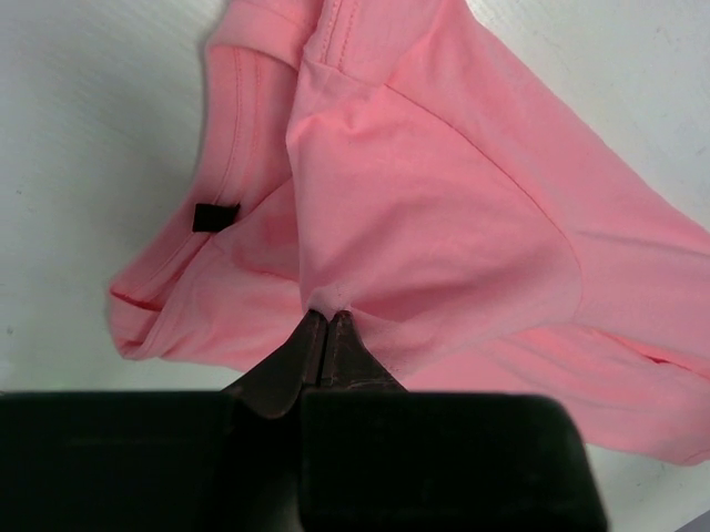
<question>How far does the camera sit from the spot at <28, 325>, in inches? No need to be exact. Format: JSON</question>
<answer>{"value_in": 9}</answer>
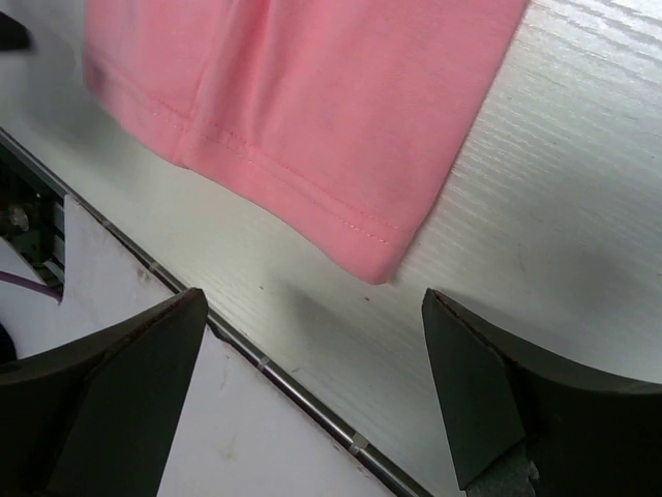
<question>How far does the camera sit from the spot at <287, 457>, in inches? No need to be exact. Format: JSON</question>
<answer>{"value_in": 9}</answer>
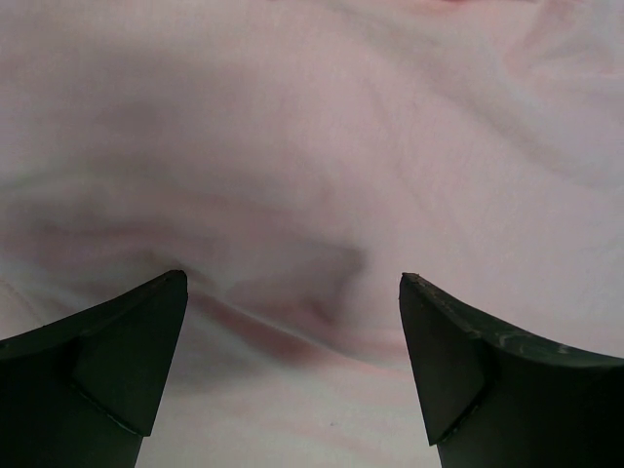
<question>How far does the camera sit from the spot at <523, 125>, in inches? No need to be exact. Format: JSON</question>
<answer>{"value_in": 7}</answer>
